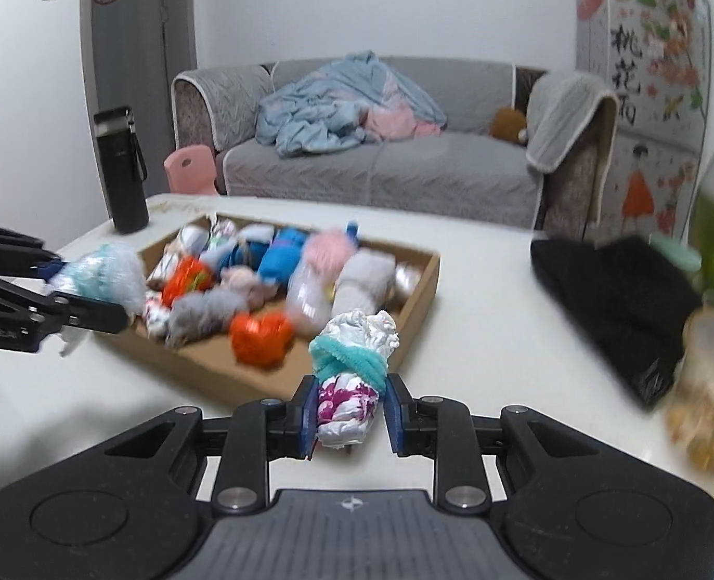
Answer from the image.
Prompt: At what distance from the camera does the black cloth @ x=619, y=300 appear? Measure in cm. Format: JSON
Response: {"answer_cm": 31.6}

Prompt: how much deeper in the frame is the grey sofa @ x=379, y=160 than the white table @ x=483, y=357
Measure in cm. Format: JSON
Response: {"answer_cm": 94.5}

Prompt: What distance separates the white table @ x=483, y=357 from the grey sofa @ x=379, y=160? Measure in cm. Format: JSON
Response: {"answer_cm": 107.2}

Prompt: Which has the lower depth value, the black flask @ x=121, y=170 or point x=234, y=481? Format: JSON
Response: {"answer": "point x=234, y=481"}

Prompt: Please tell me the depth of point x=457, y=26 as seen from the camera. Measure in cm. Format: JSON
Response: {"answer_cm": 147.2}

Prompt: Distance from the black flask @ x=121, y=170 to the black cloth @ x=619, y=300? Measure in cm. Format: JSON
Response: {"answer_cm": 71.1}

Prompt: Tell me: point x=31, y=224 or point x=585, y=280, which is nearer the camera? Format: JSON
Response: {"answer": "point x=585, y=280"}

Prompt: Distance, point x=234, y=481 to point x=457, y=26? Measure in cm. Format: JSON
Response: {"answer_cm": 196.7}

